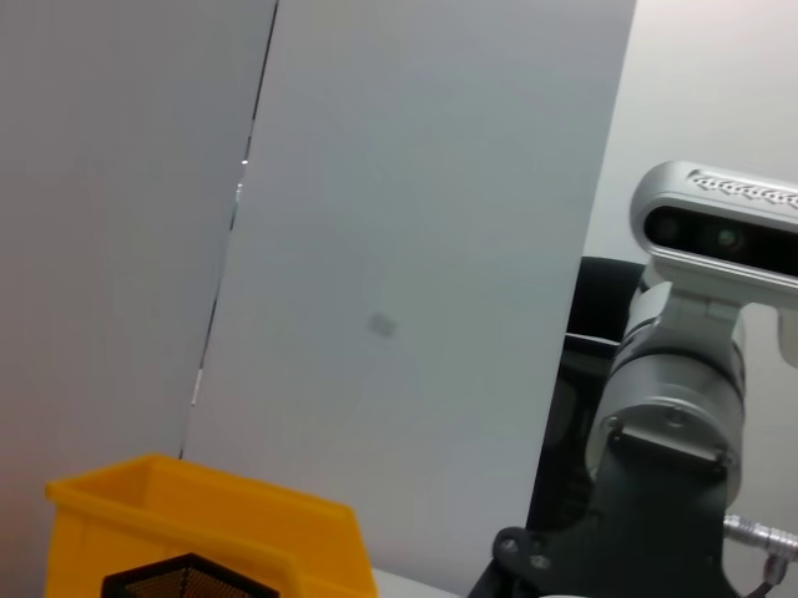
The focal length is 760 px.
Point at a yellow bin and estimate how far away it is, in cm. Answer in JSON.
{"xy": [206, 530], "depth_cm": 49.2}
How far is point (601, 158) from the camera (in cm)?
83.3
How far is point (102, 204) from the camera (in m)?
0.64
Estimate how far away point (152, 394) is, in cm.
78.3
